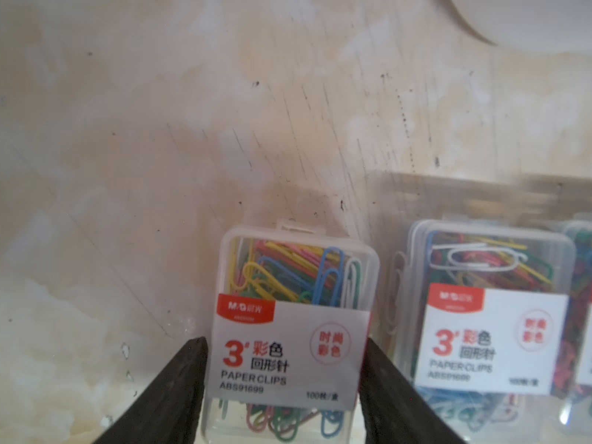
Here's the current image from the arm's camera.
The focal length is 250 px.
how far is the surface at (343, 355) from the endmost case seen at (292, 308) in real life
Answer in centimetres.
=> 2.1
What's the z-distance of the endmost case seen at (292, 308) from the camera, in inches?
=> 2.9
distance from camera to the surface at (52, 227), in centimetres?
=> 8.7
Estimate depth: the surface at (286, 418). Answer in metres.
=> 0.081
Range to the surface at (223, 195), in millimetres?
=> 93
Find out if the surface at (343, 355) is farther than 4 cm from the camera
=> Yes.
